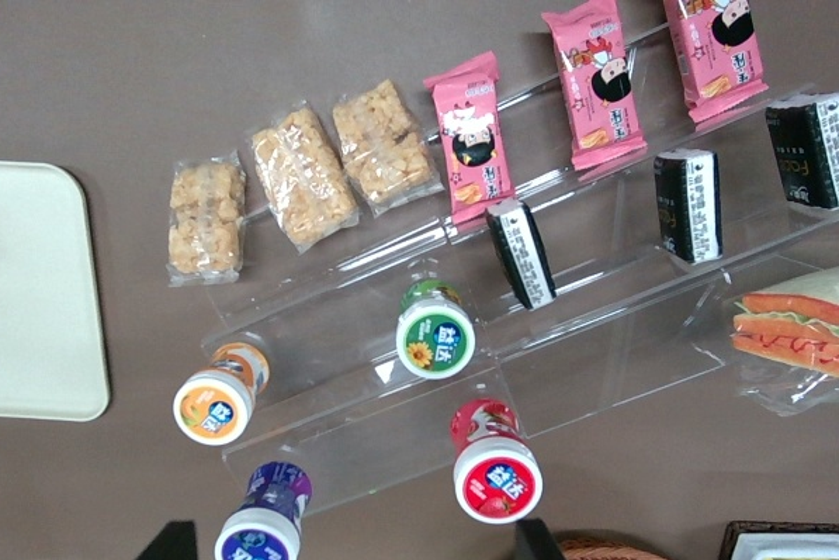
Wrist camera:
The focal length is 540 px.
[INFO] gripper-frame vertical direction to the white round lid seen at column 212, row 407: Down
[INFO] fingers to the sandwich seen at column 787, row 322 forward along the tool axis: 19.9cm
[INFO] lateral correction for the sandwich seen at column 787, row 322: Right
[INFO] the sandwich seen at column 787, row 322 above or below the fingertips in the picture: Above
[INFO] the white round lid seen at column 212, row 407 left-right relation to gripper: Left
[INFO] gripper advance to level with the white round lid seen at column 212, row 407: 23.5cm
